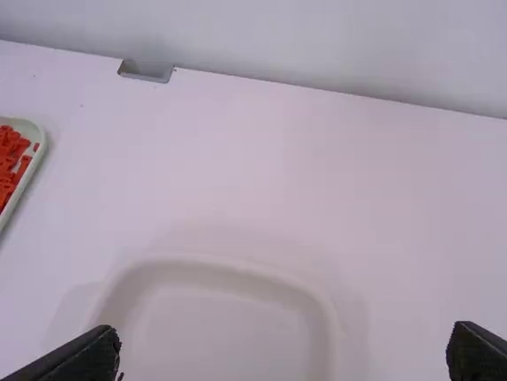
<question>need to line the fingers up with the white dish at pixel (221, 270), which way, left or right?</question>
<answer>left</answer>
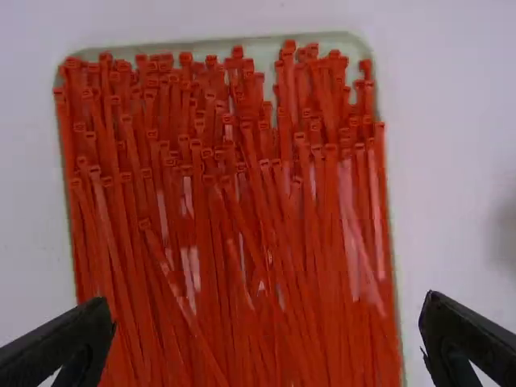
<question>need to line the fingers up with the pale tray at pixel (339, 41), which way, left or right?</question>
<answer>right</answer>
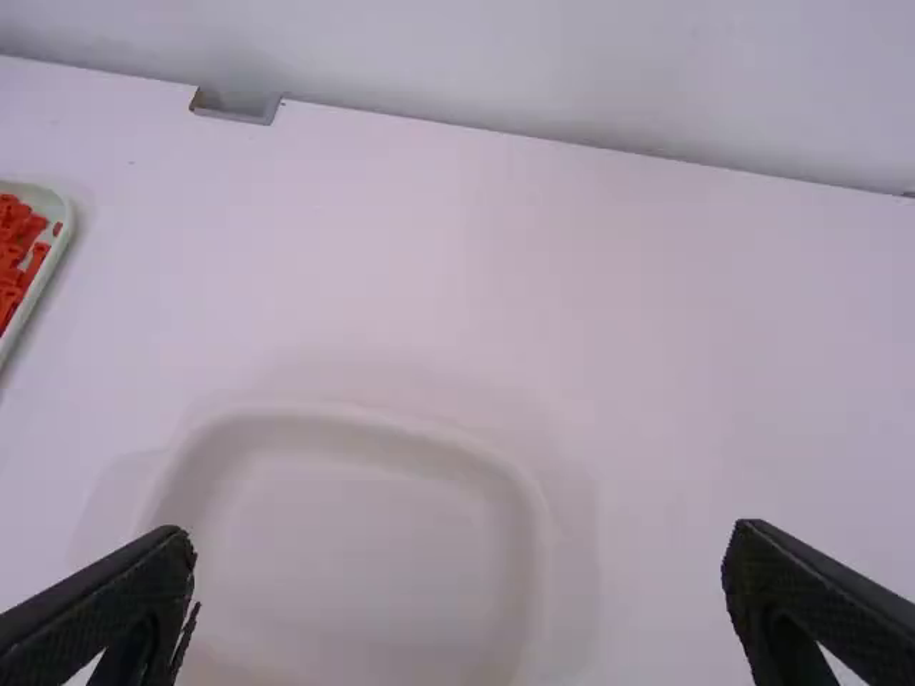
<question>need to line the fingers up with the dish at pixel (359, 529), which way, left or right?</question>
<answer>left</answer>
